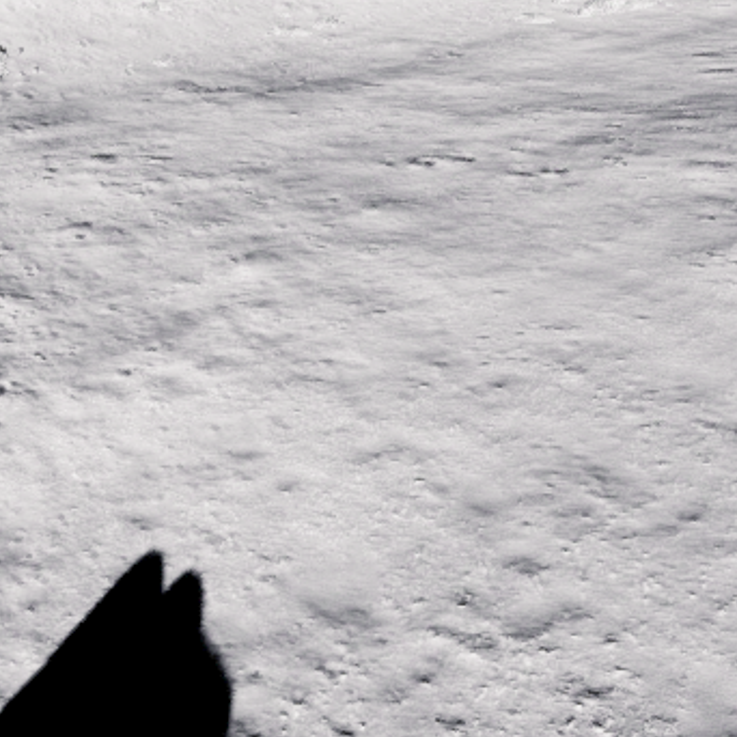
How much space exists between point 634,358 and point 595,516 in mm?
3902

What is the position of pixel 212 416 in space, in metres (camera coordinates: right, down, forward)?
(-2.94, 0.95, 12.75)

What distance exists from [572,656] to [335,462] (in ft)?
16.2

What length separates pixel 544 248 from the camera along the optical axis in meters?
16.2

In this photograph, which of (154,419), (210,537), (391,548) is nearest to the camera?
(391,548)

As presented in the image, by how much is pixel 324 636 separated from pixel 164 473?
463cm

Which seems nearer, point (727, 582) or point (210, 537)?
point (727, 582)

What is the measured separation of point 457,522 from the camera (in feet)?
32.2

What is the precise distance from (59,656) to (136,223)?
13.7 metres

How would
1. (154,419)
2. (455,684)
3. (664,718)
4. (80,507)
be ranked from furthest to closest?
(154,419) > (80,507) > (455,684) > (664,718)

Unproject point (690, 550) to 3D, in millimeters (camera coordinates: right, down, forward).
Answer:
(4046, 2332, 8723)

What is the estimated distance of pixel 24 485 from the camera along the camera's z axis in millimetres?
11605

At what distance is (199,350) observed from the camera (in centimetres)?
1448

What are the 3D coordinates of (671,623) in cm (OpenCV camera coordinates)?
(349, 298, 787)

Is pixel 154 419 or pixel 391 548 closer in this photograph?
pixel 391 548

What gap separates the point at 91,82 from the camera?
33819mm

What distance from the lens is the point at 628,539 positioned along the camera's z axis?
9037mm

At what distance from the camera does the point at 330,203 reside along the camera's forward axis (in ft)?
64.7

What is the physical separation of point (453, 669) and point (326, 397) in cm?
609

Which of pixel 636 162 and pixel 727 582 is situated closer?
pixel 727 582

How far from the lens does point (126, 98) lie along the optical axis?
3169 cm

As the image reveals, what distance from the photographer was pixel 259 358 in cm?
1403

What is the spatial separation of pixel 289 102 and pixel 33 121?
10.6 meters
